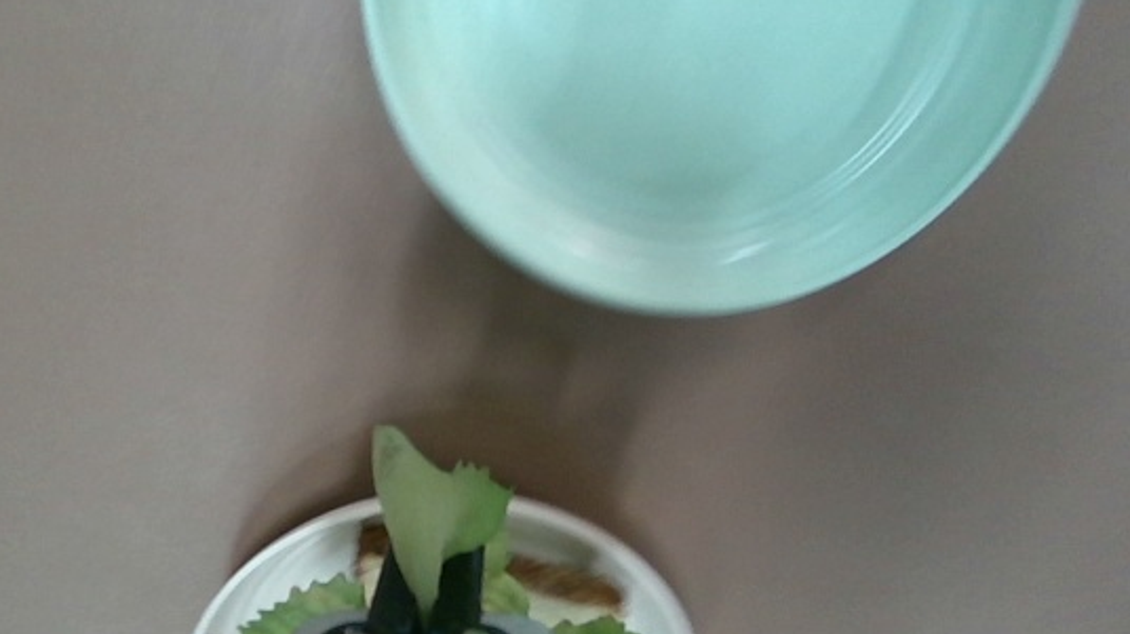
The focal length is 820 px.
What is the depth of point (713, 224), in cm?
26.3
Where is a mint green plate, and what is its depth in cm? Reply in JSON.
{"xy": [707, 30], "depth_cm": 24.5}
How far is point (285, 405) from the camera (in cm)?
29.4
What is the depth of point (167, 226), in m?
0.268
